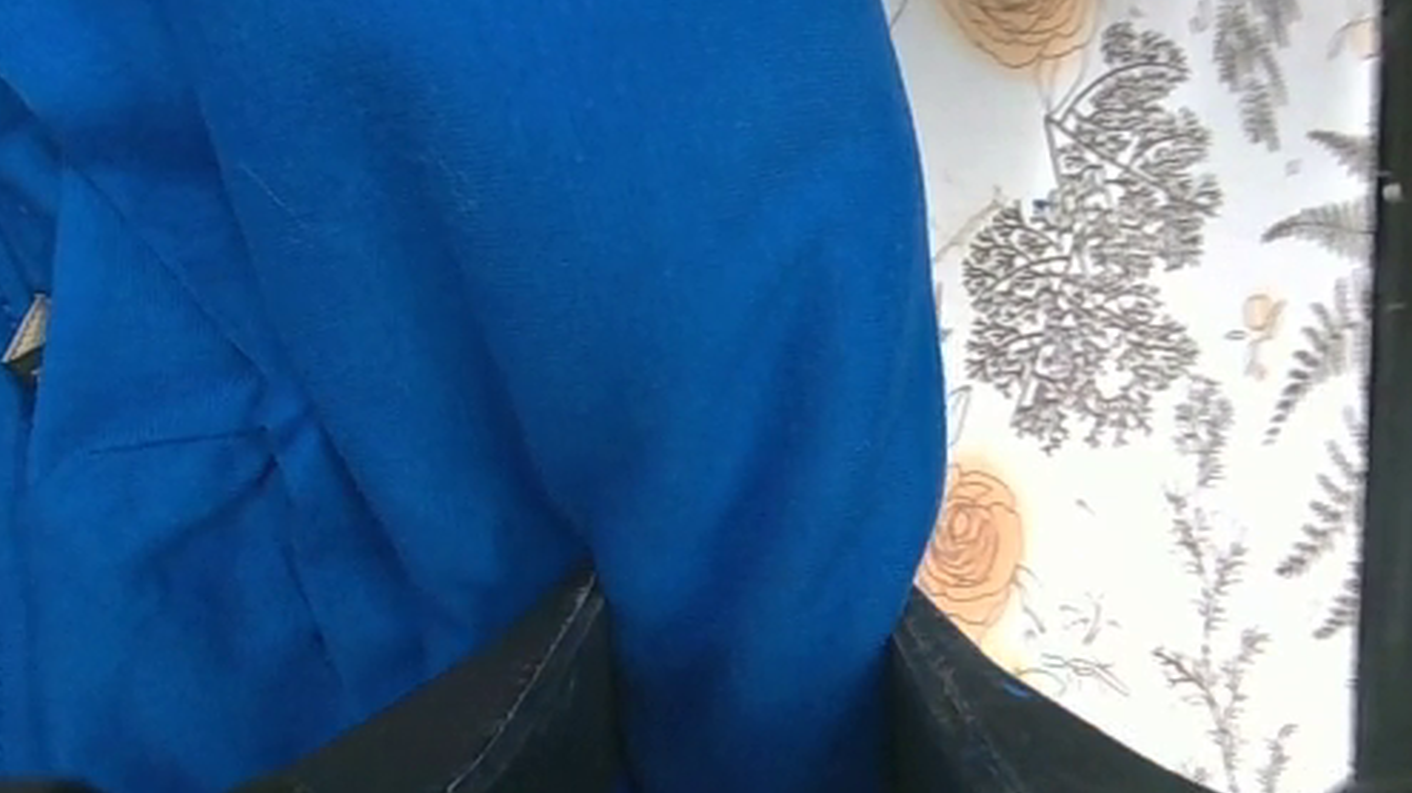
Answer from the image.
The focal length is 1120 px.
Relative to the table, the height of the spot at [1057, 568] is 0 cm.
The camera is 16 cm above the table.
